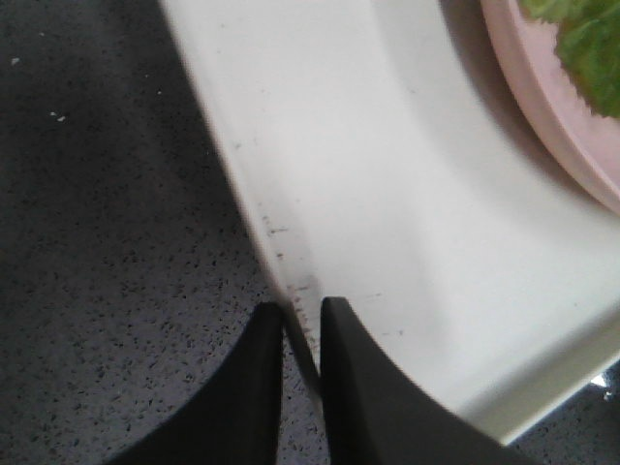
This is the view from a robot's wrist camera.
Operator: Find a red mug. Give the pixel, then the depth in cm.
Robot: There isn't a red mug in this view.
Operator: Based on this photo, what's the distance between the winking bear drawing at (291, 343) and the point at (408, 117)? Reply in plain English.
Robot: I can't find the winking bear drawing in this picture.
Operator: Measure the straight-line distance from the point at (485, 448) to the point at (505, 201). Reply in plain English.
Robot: The distance from the point at (485, 448) to the point at (505, 201) is 11.4 cm.
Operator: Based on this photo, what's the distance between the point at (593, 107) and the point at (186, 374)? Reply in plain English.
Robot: A string stretched from the point at (593, 107) to the point at (186, 374) would measure 19.9 cm.
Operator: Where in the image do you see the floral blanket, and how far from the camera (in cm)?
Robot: I'd need a view that shows the floral blanket, and this one doesn't.
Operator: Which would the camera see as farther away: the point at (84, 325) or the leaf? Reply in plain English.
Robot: Looking at the point at (84, 325) and the leaf, the one further back is the point at (84, 325).
